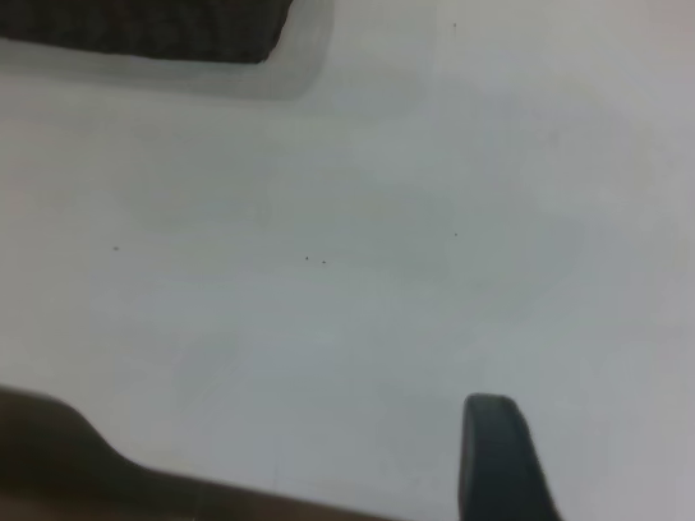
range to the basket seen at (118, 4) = 16.0 inches
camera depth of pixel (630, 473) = 16.1 inches
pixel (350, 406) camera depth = 16.1 inches
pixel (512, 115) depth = 18.9 inches
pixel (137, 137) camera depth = 18.1 inches
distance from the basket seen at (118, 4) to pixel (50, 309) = 6.6 inches
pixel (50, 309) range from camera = 16.5 inches
